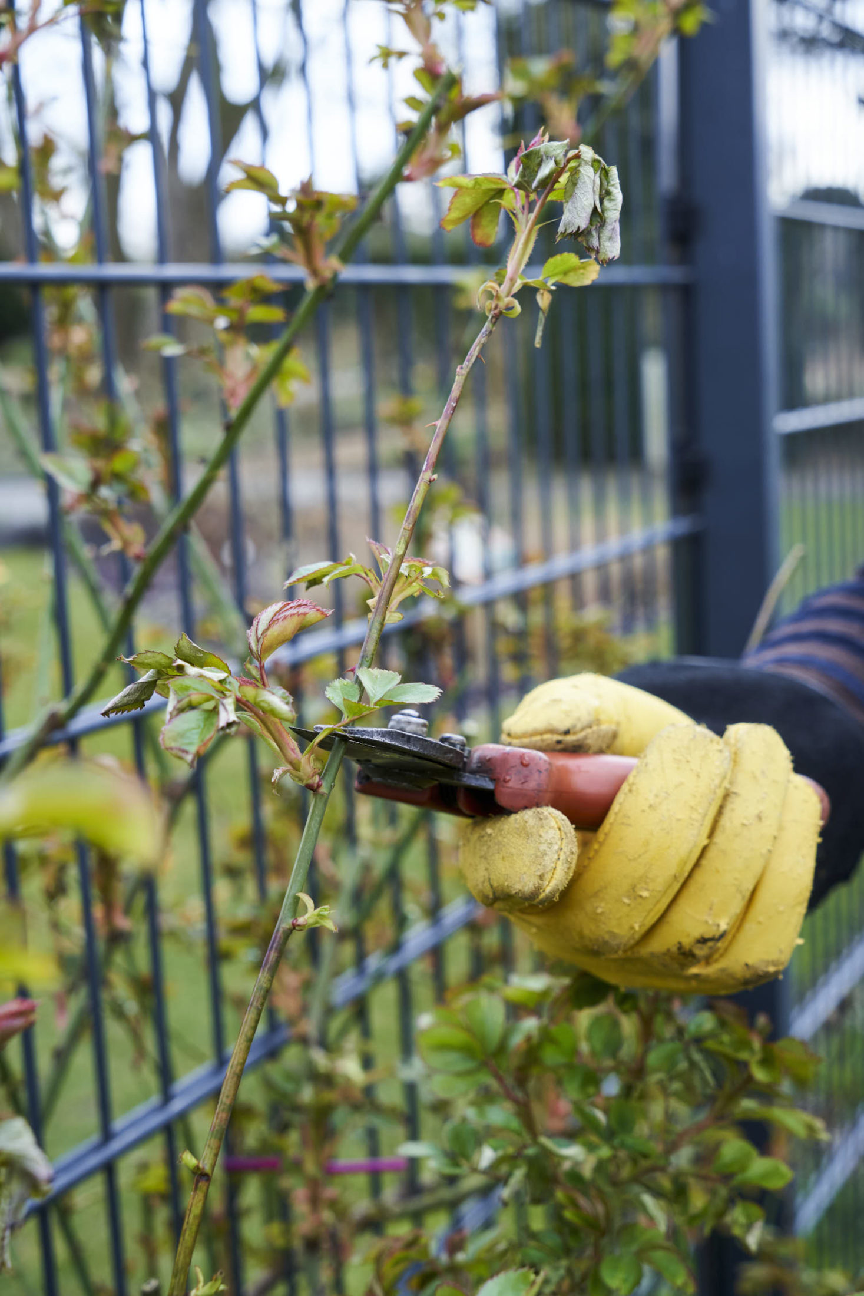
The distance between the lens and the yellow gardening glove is 23.6 in.
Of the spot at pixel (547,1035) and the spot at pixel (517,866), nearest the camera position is the spot at pixel (517,866).
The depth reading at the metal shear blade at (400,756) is 20.6 in.
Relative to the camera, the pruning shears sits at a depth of 22.3 in.
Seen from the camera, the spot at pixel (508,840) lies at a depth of 22.2 in.
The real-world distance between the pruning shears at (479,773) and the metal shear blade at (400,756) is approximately 2.0 in.
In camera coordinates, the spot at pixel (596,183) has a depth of 19.4 in.
